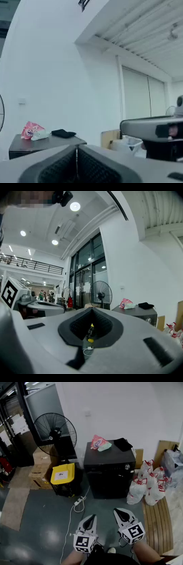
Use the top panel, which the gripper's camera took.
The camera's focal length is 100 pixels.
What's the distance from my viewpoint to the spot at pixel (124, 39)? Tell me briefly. The spot at pixel (124, 39) sits about 7.0 feet away.
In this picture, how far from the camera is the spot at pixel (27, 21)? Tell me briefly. It's about 4.3 feet away.
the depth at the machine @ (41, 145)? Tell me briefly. 2.1 feet from the camera.
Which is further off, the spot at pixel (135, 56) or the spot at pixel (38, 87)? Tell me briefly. Farther: the spot at pixel (135, 56)
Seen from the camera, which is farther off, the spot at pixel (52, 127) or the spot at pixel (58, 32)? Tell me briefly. It would be the spot at pixel (58, 32).
